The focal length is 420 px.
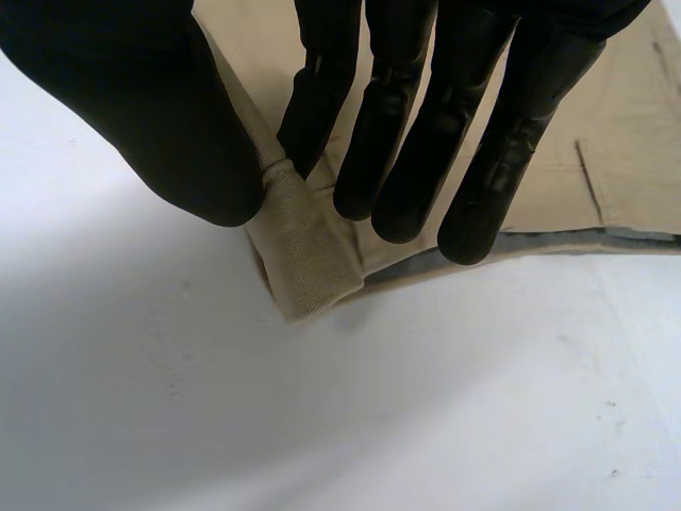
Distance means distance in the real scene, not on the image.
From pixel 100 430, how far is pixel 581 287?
0.810 ft

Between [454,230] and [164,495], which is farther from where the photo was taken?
[164,495]

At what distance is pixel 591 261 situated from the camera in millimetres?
250

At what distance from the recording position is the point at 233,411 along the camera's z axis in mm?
157

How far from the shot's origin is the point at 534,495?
0.625ft

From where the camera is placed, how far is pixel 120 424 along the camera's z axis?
14.5cm

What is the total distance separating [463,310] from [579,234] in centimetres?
9.6

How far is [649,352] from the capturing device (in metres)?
0.247

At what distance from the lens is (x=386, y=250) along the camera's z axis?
0.646 feet

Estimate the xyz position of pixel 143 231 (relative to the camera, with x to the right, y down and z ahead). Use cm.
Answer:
(-7.6, -0.8, 16.3)

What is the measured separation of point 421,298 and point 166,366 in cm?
11.4

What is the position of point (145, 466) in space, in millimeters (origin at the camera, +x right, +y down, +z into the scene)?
(-67, 75, 145)

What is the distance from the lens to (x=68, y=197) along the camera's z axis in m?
0.157

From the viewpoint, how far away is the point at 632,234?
0.848 feet

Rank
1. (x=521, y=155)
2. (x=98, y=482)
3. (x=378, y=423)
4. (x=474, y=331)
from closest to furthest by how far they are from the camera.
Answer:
(x=521, y=155), (x=98, y=482), (x=378, y=423), (x=474, y=331)

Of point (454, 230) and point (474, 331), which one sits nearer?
point (454, 230)

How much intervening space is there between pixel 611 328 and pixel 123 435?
0.253 meters

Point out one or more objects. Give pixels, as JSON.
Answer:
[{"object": "shorts", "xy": [309, 266]}]
